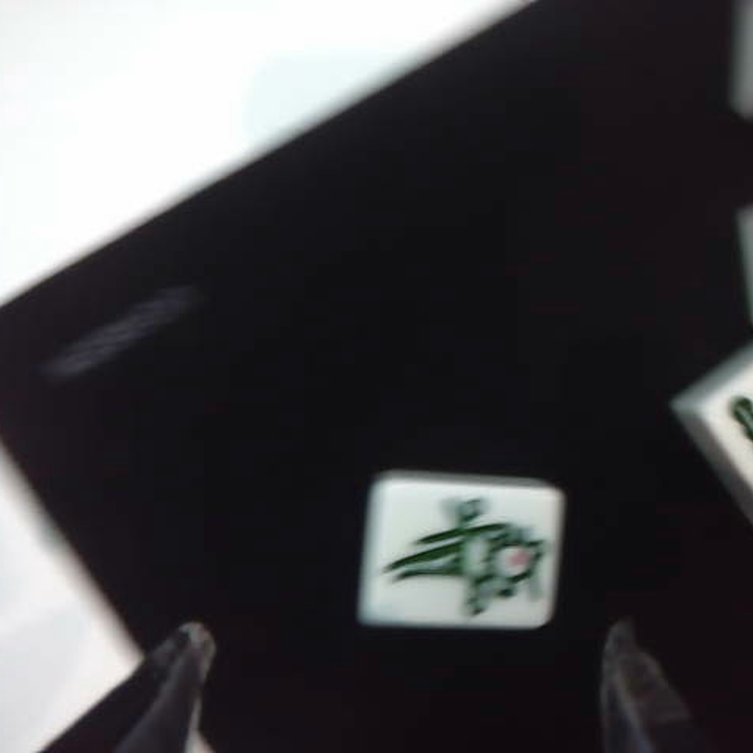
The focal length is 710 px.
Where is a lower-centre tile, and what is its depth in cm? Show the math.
Position in the image: (460, 548)
Endpoints: (365, 546), (559, 558)
Apparent size = √((559 − 365)² + (558 − 546)²) = 194 px
Physical size ≈ 4.6 cm
Distance from the camera = focal length × physical size ÷ apparent size = 710 × 4.6 ÷ 194 = 16.8 cm
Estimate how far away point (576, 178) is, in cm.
19.6
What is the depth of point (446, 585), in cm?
16.7
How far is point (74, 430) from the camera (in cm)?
18.2
